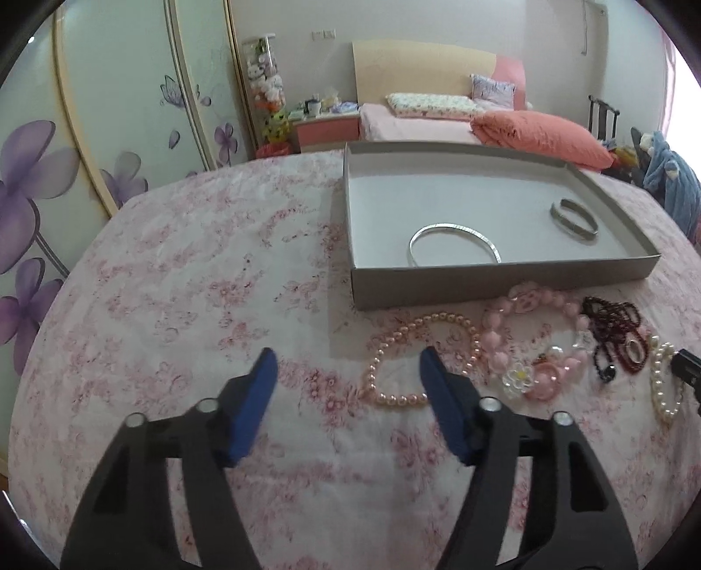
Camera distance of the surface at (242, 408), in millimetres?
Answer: 75 mm
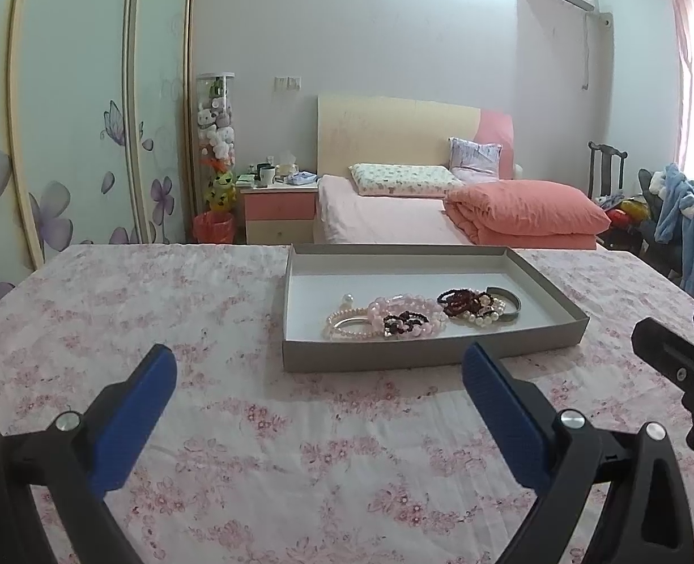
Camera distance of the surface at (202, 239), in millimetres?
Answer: 1947 mm
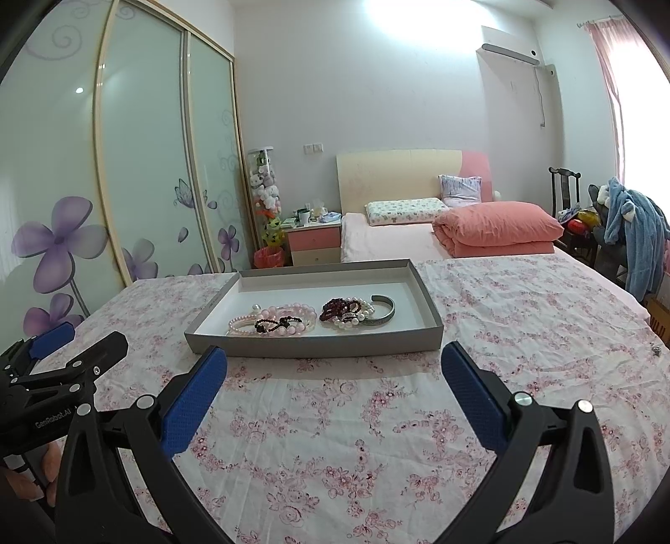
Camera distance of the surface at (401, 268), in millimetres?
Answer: 451 mm
